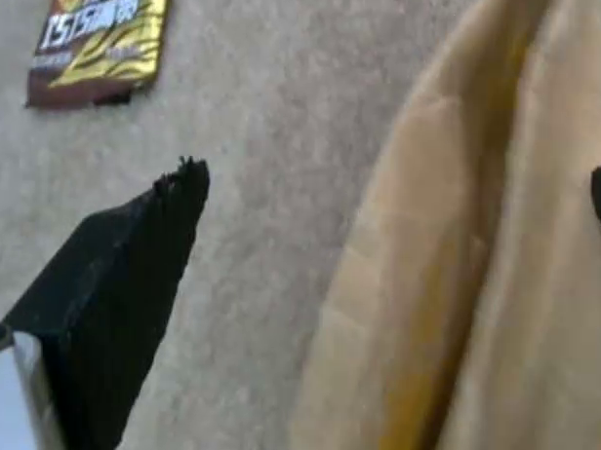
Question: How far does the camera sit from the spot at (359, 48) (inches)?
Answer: 7.9 in.

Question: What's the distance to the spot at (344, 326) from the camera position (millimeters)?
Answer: 118 mm.

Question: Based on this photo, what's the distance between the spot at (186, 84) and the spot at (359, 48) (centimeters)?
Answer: 8.4 cm.

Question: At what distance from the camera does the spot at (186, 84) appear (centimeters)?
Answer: 23.1 cm.

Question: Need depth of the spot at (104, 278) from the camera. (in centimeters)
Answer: 8.3 cm.

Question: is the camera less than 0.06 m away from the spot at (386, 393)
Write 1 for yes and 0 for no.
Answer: 0

